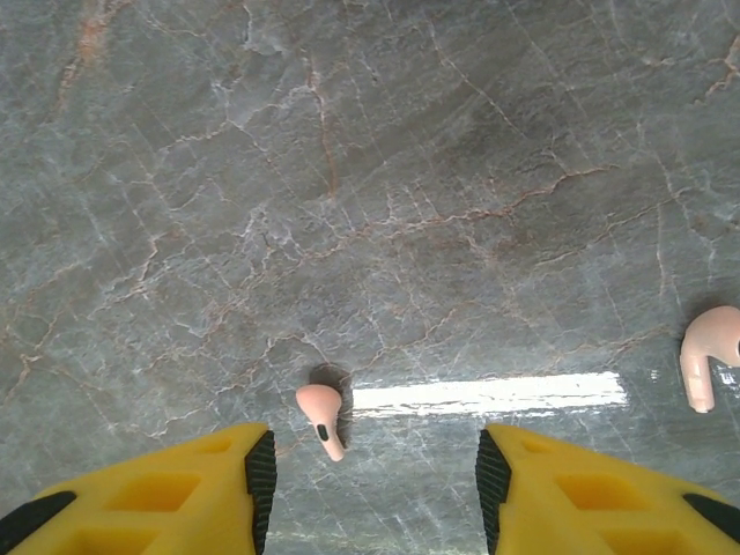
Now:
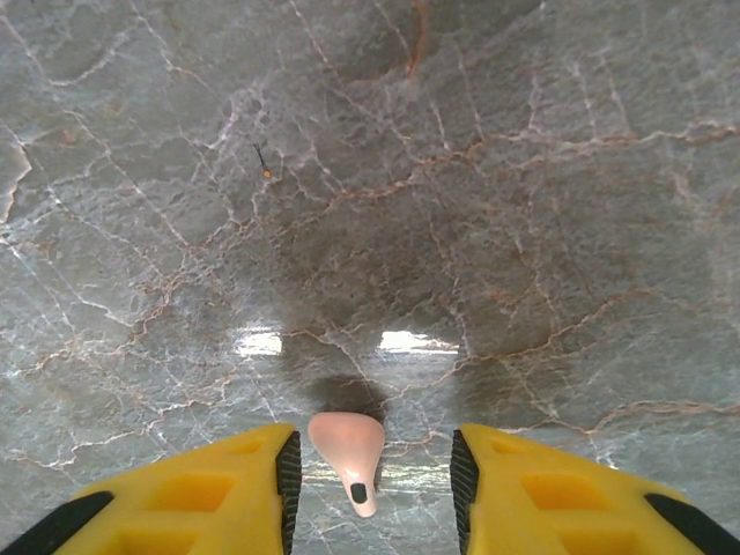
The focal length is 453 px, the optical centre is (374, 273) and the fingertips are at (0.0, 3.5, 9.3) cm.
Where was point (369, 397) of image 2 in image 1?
[332, 377]
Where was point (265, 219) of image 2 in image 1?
[269, 271]
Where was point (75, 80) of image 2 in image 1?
[180, 207]
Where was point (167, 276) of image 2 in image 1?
[220, 306]
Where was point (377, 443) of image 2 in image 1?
[334, 403]
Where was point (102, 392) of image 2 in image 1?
[184, 381]
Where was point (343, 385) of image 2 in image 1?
[317, 369]
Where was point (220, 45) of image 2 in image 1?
[244, 188]
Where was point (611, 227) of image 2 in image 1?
[442, 266]
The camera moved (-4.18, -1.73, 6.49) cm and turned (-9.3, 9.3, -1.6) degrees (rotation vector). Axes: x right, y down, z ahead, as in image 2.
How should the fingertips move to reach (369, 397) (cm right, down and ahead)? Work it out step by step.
Match in image 1: (332, 377)
Lens distortion: small
Without the rotation = (332, 377) rotated by (9.3, -9.3, 1.6) degrees = (256, 301)
Shift in x = 256 − 369 = -113 px
Pixels from centre = 256 − 374 = -118 px
Depth = (focal length × move right − pixels from centre × move ahead) ÷ shift = (453 × (-4.18) − (-118) × 6.49) ÷ (-113) = (-1893.54 − (-765.82)) ÷ (-113) = -1127.72 ÷ (-113) = 10.0 cm
Right of the camera = (x − centre x) × depth ÷ focal length = (369 − 374) × 10.0 ÷ 453 = -0.1 cm
Down from the camera = (y − centre y) × depth ÷ focal length = (397 − 273) × 10.0 ÷ 453 = 2.7 cm
Offset = (right, down, depth) − fingertips = (-0.1, 2.7, 10.0) − (0.0, 3.5, 9.3) = (-0.1, -0.8, 0.7) cm
Between the fingers? maybe
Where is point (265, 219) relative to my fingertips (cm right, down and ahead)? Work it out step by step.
Match in image 1: (269, 271)
Lens distortion: small
Without the rotation = (269, 271) rotated by (9.3, -9.3, 1.6) degrees = (187, 190)
Shift in x = 187 − 265 = -78 px
Pixels from centre = 187 − 374 = -187 px
Depth = (focal length × move right − pixels from centre × move ahead) ÷ shift = (453 × (-4.18) − (-187) × 6.49) ÷ (-78) = (-1893.54 − (-1213.63)) ÷ (-78) = -679.91 ÷ (-78) = 8.7 cm
Right of the camera = (x − centre x) × depth ÷ focal length = (265 − 374) × 8.7 ÷ 453 = -2.1 cm
Down from the camera = (y − centre y) × depth ÷ focal length = (219 − 273) × 8.7 ÷ 453 = -1.0 cm
Offset = (right, down, depth) − fingertips = (-2.1, -1.0, 8.7) − (0.0, 3.5, 9.3) = (-2.1, -4.5, -0.6) cm
Between the fingers? no
